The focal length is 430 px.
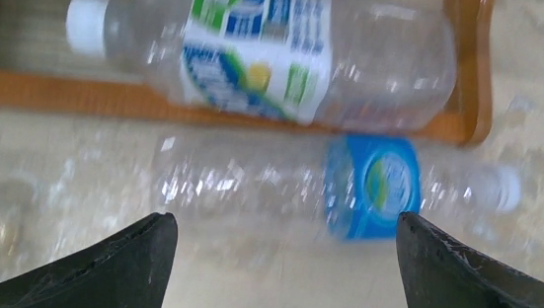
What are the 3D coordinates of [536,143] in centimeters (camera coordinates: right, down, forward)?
(20.2, -0.8, 30.8)

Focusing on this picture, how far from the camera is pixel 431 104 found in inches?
8.49

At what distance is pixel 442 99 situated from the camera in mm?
214

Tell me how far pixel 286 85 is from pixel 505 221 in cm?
20.3

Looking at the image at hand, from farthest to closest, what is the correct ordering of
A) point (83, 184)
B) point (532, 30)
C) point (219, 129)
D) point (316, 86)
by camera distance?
point (532, 30), point (83, 184), point (219, 129), point (316, 86)

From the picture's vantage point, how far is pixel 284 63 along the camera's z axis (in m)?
0.20

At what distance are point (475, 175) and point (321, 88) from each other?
0.412 feet

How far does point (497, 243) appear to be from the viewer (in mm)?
292

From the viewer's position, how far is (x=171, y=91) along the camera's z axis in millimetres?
222

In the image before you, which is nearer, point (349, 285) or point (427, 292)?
point (427, 292)

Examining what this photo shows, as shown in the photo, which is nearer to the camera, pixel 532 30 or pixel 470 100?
pixel 470 100

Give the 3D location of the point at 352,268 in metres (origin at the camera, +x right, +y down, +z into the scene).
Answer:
(0.054, 0.075, 0.278)

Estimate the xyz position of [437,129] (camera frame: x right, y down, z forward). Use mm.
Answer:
(108, -16, 268)

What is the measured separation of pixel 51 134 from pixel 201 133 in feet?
0.34

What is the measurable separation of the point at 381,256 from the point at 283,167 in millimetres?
104

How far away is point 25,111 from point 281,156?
162 mm

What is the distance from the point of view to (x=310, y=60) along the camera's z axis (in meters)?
0.20

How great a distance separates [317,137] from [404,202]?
6.0 centimetres

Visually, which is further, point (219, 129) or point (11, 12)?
point (11, 12)

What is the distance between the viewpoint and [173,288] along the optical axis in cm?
26.4

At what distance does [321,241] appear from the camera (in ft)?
0.91

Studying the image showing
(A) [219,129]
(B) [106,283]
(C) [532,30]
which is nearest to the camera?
(B) [106,283]

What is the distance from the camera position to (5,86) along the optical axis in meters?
0.25
